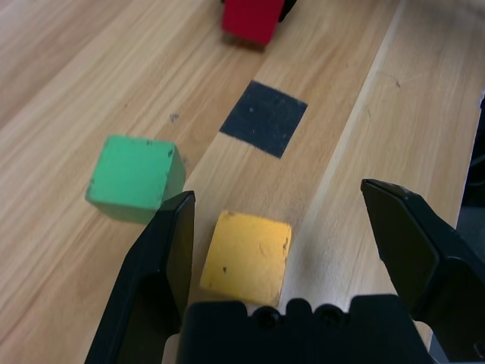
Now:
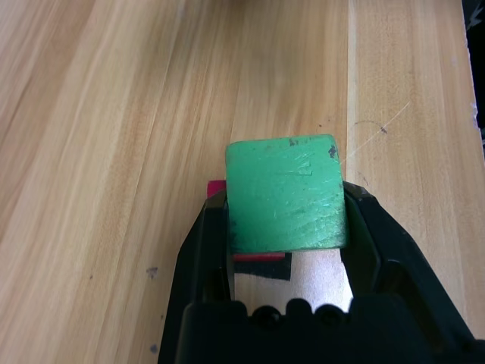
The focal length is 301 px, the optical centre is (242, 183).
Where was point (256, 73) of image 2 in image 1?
[309, 15]
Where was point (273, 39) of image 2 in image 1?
out of view
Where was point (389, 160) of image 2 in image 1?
[395, 106]
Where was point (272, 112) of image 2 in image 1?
[311, 45]
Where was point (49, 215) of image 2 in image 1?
[111, 56]
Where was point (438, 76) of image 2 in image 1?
[459, 63]
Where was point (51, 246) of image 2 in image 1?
[104, 76]
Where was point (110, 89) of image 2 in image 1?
out of view
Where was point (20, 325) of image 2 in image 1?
[61, 118]
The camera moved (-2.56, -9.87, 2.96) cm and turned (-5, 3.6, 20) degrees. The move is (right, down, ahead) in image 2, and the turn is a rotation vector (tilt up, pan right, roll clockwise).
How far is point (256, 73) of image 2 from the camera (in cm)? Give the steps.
Same point in image 1: (309, 15)
Lens distortion: small
Corrected for the turn = (309, 15) rotated by (5, -3.6, -20) degrees = (224, -30)
Disparity in y = -30 - 73 = -103 px
Pixels from centre = -30 - 183 = -213 px
Depth = (focal length · move down - pixels from centre · move ahead) / disparity = (301 · (-9.87) - (-213) · 2.96) / (-103) = (-2970.87 - (-630.48)) / (-103) = -2340.39 / (-103) = 22.7 cm
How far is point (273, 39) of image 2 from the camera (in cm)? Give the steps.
Same point in image 1: out of view, so can't triangulate
Depth by eye ≈ 23.4 cm
